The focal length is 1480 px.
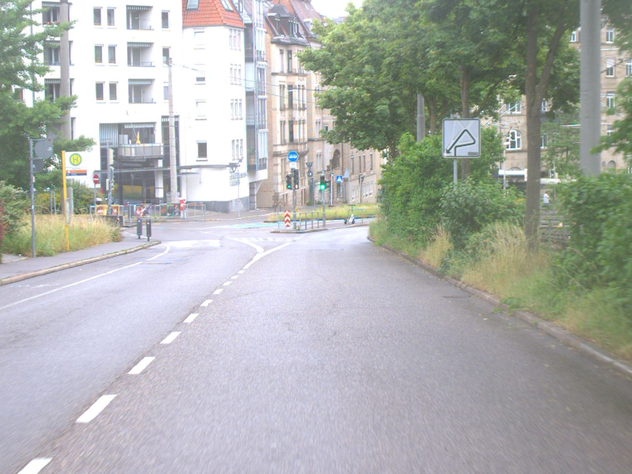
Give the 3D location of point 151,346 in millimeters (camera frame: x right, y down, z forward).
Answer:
(-1768, 1170, 15961)

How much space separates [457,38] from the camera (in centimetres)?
3146

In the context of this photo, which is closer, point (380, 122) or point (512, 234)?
point (512, 234)

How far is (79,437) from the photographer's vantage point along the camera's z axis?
9733mm

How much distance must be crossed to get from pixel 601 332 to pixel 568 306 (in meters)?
2.81

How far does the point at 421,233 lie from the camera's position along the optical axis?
4449 centimetres

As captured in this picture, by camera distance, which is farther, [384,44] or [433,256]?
[384,44]

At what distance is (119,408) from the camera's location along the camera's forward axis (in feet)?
36.5

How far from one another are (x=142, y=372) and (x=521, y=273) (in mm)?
10441

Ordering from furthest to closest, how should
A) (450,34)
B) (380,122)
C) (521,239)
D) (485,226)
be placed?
(380,122) > (450,34) > (485,226) > (521,239)

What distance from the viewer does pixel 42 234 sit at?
4474 cm

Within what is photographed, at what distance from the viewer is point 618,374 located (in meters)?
13.0

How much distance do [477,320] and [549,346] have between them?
11.2 feet

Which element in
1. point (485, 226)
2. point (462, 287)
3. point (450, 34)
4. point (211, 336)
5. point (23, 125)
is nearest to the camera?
point (211, 336)

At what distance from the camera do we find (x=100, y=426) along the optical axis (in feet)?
33.7

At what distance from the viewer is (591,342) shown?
48.8 feet

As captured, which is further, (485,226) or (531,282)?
(485,226)

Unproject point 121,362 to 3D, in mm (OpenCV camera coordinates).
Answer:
(-1896, 1212, 14435)

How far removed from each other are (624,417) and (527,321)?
26.4 ft

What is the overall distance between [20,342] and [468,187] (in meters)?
16.7

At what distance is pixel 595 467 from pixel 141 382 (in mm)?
5229

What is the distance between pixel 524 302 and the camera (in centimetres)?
2016

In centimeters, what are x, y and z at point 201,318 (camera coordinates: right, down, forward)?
(-155, 109, 2004)
